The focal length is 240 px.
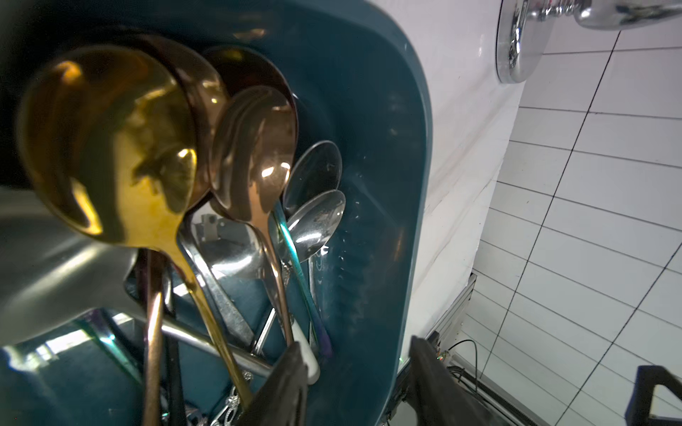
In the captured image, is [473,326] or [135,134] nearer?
[135,134]

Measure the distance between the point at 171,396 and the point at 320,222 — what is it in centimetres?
10.4

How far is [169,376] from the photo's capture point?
0.111 meters

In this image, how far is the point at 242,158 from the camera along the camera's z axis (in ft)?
0.266

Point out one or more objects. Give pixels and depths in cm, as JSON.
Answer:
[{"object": "box", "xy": [369, 110], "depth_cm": 10.2}]

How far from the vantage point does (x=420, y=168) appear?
0.340 feet

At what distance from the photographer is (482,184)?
399mm

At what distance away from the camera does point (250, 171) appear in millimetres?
84

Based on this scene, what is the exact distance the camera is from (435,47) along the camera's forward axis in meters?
0.185

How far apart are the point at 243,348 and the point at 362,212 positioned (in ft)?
0.337

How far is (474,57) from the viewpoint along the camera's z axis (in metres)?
0.234

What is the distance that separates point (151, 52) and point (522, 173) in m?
0.566

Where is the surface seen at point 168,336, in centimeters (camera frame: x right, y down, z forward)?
(-7.8, 4.8, 10.1)

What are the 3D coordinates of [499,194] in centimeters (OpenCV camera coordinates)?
(31.5, -4.0, 51.4)

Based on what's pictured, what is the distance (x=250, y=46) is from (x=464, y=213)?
375 millimetres

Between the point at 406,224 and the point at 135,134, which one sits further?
the point at 406,224

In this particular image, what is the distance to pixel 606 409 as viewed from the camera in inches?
19.62
